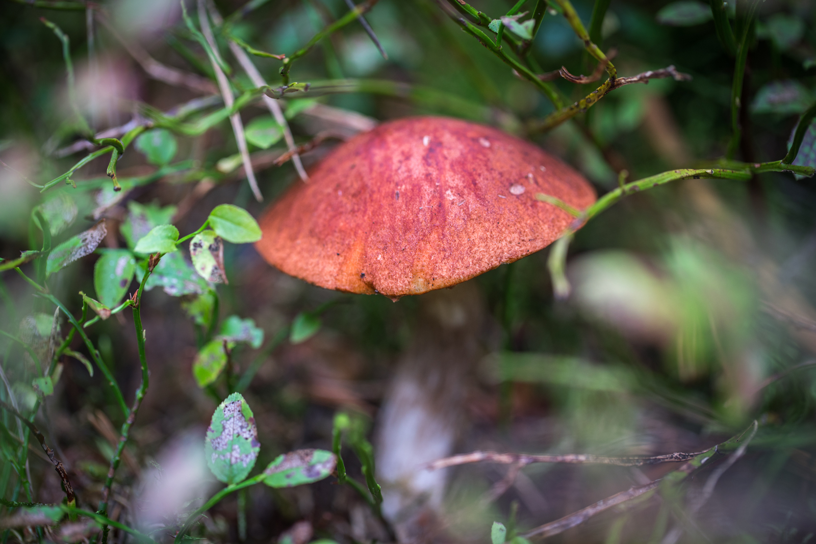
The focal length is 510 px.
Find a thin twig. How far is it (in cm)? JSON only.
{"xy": [555, 458], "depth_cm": 14.0}
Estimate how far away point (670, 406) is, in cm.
19.9
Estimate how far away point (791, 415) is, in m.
0.168
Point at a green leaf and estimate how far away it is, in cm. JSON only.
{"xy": [232, 440], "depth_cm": 12.2}
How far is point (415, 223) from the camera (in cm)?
13.5
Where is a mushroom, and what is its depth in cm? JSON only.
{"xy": [419, 207], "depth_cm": 13.6}
